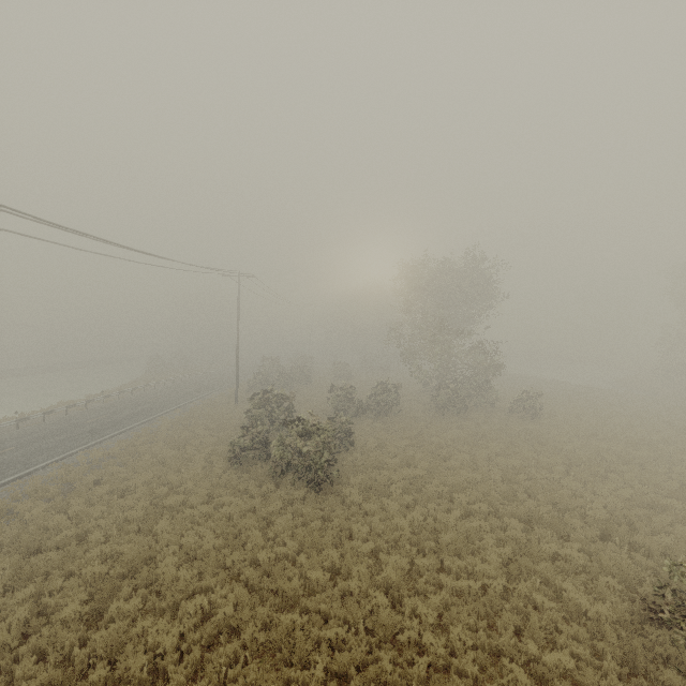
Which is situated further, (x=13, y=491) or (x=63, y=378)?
(x=63, y=378)

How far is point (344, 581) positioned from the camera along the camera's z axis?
31.7 feet

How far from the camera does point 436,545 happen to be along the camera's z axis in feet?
35.9

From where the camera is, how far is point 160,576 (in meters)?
9.67

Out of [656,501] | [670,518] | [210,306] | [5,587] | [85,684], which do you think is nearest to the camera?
[85,684]

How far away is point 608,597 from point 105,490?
1802 cm

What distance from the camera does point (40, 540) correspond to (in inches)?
463

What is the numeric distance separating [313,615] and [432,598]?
3.06 m

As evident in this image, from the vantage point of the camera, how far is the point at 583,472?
16453 mm

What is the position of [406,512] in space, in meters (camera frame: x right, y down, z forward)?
(2.43, 6.47, 13.07)

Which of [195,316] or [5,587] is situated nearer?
[5,587]

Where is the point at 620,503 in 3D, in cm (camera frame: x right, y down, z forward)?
(1071, 619, 1326)

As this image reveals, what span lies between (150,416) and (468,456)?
23.8 m

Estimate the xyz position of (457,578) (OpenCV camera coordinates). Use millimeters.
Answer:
(3362, 6929, 10102)

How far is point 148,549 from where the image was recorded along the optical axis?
10.6 metres

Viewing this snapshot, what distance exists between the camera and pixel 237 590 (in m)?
9.05

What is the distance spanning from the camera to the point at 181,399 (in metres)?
33.6

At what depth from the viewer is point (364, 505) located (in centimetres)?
1328

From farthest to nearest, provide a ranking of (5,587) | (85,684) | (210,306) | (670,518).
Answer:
(210,306) > (670,518) > (5,587) > (85,684)

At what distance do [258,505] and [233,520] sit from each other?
105 cm

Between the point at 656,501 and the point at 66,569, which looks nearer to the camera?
the point at 66,569
